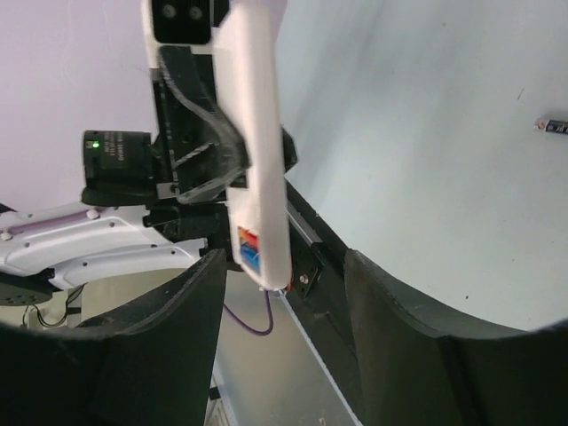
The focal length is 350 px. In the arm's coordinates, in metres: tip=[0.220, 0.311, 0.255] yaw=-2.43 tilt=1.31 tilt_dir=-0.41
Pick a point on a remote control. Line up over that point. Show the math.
Remote control: at (257, 133)
Where the gripper would land: (541, 261)
Gap right in the image ~ -0.003 m
Gap up in the image ~ 0.054 m
Image right, in the arm's axes = (cos(yaw), sin(yaw)) = (cos(-2.43), sin(-2.43)) = (-0.757, -0.653)
Image up, in the arm's axes = (-sin(yaw), cos(yaw)) = (0.653, -0.757)
Move = gap right * image right + gap up * image up = -0.003 * (-0.757, -0.653) + 0.054 * (0.653, -0.757) = (0.038, -0.039) m
New position = tip + move = (0.220, 0.311) + (0.038, -0.039) = (0.258, 0.272) m
Distance to move = sqrt(0.038**2 + (-0.039)**2) = 0.054 m
Lined up already (within 0.02 m)? 0.054 >= 0.02, so no
